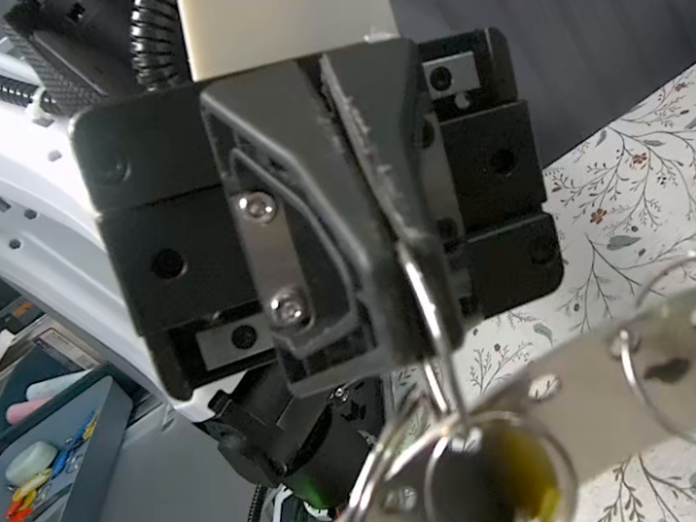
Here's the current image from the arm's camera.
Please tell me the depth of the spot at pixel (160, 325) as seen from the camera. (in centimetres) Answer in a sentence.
The camera sees the spot at pixel (160, 325) at a depth of 16.5 centimetres.

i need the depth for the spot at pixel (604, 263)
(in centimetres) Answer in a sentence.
The camera is separated from the spot at pixel (604, 263) by 54.0 centimetres.

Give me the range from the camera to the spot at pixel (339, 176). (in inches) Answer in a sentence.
The z-distance from the camera to the spot at pixel (339, 176) is 4.0 inches.

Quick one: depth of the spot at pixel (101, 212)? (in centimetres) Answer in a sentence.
The spot at pixel (101, 212) sits 15.3 centimetres from the camera.

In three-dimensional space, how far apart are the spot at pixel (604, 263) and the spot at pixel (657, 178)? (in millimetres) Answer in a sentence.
The distance from the spot at pixel (604, 263) to the spot at pixel (657, 178) is 103 millimetres.

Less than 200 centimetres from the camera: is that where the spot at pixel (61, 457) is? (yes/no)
Yes.

